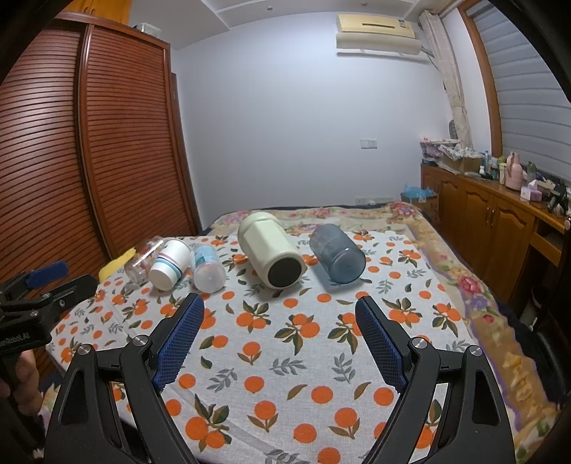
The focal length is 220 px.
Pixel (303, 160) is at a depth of 212.0 cm.
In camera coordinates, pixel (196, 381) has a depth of 18.8 cm.
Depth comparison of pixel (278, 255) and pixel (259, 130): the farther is pixel (259, 130).
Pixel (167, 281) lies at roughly 33.7 cm from the camera.
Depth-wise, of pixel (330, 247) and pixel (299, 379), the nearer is pixel (299, 379).
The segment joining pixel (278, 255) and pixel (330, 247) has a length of 8.4 cm.
